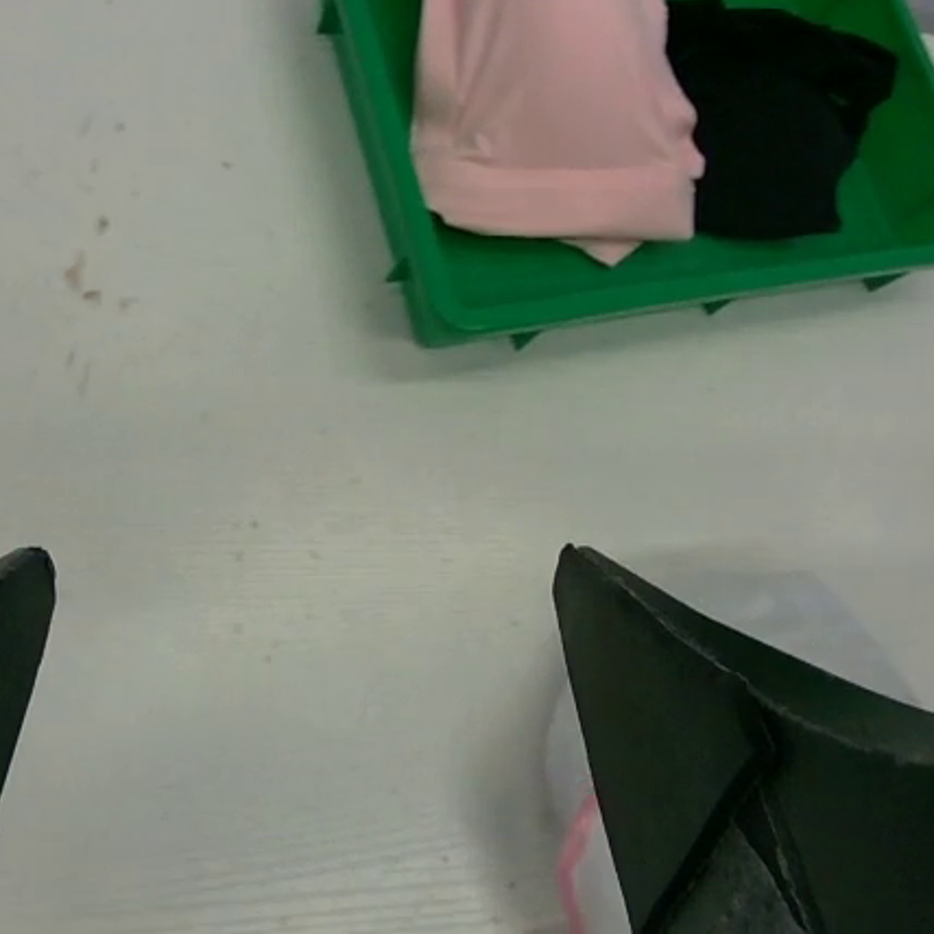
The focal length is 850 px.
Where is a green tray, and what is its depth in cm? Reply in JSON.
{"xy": [919, 208], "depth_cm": 52.2}
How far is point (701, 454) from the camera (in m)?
0.458
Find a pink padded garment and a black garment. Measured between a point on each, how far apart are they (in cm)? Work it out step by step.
Pink padded garment: pixel (555, 116), depth ≈ 43.9 cm
Black garment: pixel (782, 88), depth ≈ 48.8 cm
Difference in the image plane ≈ 14.7 cm
Depth difference = 48.8 - 43.9 = 4.9 cm
Total distance = √(difference in the image plane² + depth difference²) = √(14.7² + 4.9²) = 15.5 cm
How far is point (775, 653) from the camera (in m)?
0.097
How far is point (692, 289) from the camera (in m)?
0.410
